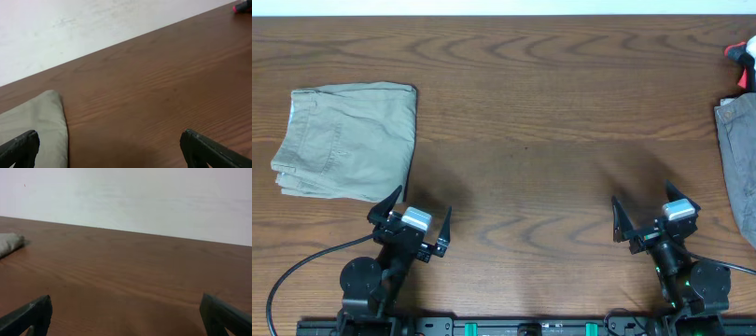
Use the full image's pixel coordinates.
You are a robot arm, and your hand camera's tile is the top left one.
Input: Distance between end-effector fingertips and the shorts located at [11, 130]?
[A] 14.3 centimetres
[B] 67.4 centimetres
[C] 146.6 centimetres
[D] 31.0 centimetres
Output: D
